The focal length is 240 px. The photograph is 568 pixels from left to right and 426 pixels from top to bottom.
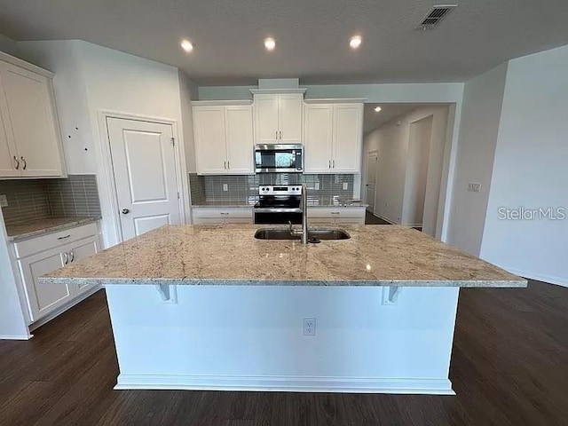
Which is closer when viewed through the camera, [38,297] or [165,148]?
[38,297]

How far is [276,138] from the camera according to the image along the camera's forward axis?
12.5 feet

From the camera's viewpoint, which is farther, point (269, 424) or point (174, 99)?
point (174, 99)

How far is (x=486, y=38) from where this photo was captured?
2.58m

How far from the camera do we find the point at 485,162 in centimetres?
345

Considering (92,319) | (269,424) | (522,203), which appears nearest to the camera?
(269,424)

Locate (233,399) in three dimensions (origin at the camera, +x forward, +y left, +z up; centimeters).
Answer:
(156, 33, -122)

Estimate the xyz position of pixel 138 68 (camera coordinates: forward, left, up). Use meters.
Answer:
(3.05, 1.84, 1.83)

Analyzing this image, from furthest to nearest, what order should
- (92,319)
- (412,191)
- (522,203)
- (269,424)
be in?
1. (412,191)
2. (522,203)
3. (92,319)
4. (269,424)

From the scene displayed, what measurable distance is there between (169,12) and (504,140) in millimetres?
4201

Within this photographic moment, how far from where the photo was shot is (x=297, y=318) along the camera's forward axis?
5.11 ft

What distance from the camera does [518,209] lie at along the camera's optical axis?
3.24m

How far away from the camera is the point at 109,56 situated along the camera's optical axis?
2830mm

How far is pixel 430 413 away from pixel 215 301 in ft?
4.91

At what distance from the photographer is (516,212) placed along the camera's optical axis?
3258 mm

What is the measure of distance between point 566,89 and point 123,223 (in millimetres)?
5674

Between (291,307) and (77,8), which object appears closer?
(291,307)

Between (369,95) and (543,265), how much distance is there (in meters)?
3.45

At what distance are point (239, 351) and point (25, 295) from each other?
209 cm

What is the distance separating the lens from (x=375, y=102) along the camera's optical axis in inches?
159

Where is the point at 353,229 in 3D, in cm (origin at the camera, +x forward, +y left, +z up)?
(212, -61, -14)

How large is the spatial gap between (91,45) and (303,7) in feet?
7.91

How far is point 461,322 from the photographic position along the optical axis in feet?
7.69
